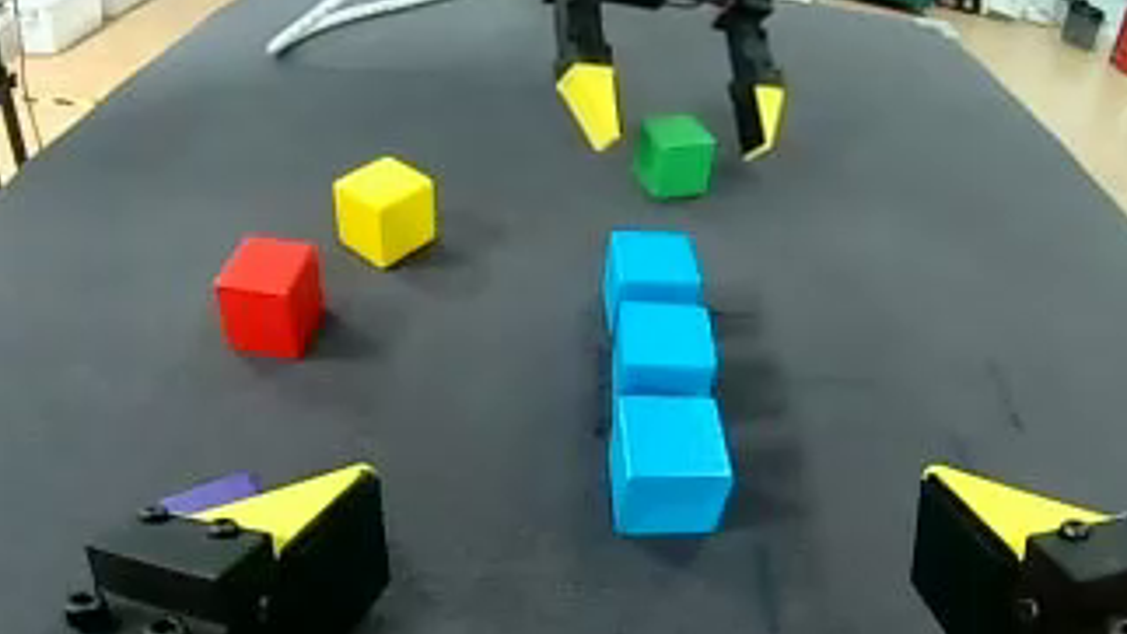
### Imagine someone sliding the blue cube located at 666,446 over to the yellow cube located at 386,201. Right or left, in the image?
left

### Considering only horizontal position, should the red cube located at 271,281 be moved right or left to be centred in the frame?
right

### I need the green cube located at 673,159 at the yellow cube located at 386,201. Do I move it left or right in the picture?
left

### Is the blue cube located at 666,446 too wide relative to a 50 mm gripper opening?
no

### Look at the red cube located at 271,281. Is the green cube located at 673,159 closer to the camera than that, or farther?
farther

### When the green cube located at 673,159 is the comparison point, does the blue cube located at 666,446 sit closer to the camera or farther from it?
closer

